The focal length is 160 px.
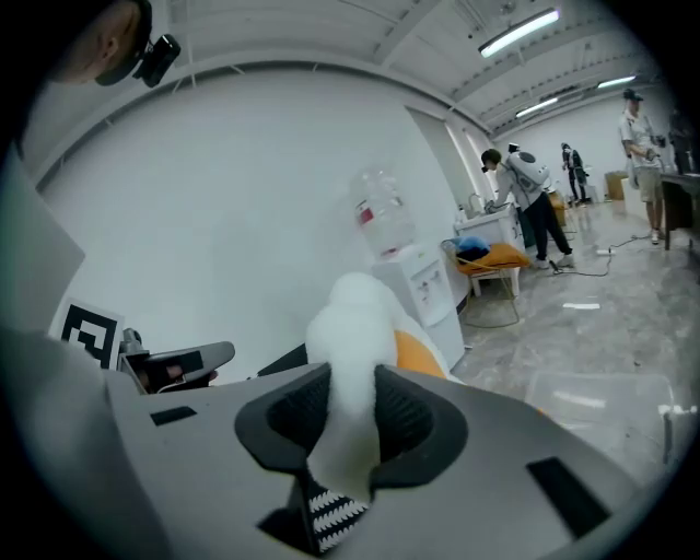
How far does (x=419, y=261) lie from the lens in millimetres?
834

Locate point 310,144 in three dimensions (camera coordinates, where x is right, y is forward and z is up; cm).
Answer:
(-29.4, 87.8, 90.2)

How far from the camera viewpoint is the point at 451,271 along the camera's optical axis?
4.981ft

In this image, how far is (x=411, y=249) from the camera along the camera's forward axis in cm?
85.8

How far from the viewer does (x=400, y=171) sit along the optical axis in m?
1.237

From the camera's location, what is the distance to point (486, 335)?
1.126m

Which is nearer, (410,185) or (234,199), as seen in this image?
(234,199)

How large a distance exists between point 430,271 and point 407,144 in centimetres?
138.8

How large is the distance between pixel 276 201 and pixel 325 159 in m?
0.457

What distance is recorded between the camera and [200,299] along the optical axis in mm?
610

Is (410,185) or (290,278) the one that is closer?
(290,278)

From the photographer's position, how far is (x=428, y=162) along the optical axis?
146.1cm

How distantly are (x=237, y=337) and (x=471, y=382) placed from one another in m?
1.368

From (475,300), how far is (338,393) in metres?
2.084

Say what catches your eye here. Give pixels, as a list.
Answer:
- white pillow (353, 321)

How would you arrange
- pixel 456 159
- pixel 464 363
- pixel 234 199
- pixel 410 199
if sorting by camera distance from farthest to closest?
pixel 456 159
pixel 410 199
pixel 464 363
pixel 234 199

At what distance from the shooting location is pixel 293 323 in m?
0.815

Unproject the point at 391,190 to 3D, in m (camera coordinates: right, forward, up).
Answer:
(0.193, 0.821, 0.501)
